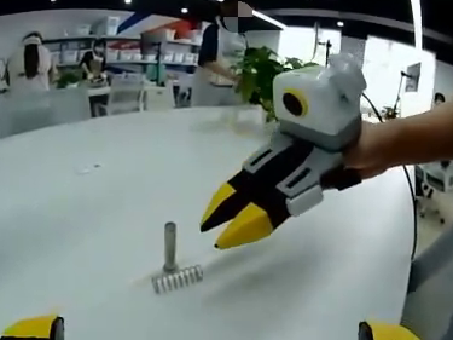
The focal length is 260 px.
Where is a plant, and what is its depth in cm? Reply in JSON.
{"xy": [259, 67], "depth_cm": 81.5}
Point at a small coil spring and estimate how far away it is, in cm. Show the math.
Location: (189, 276)
Endpoints: (154, 286), (202, 272)
Size in the image = sqrt((202 - 154)^2 + (286 - 272)^2) = 50 px
True size: about 5.2 cm
Depth = focal length * true size / size in the image = 260 * 5.2 / 50 = 27.0 cm
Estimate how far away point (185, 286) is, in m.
0.249
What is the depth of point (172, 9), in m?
4.164
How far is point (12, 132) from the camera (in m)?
0.796
